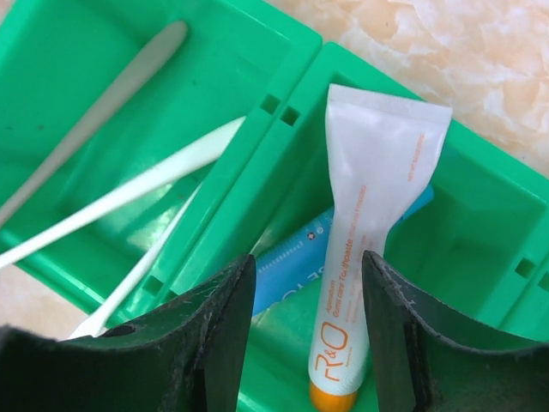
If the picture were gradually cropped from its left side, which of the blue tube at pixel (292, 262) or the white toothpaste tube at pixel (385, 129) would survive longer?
the white toothpaste tube
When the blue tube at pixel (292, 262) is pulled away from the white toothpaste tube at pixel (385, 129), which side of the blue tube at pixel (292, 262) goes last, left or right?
right
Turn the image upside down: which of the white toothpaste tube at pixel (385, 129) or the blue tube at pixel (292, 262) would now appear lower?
the white toothpaste tube
